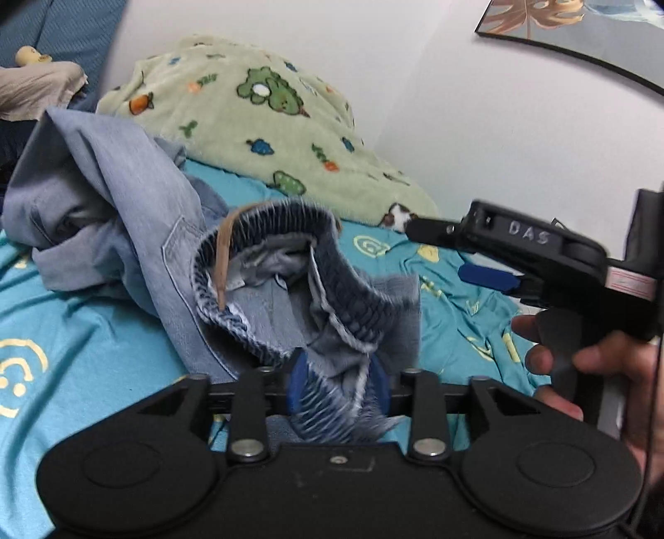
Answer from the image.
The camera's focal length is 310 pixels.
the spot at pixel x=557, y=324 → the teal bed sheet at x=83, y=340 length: 33.6 centimetres.
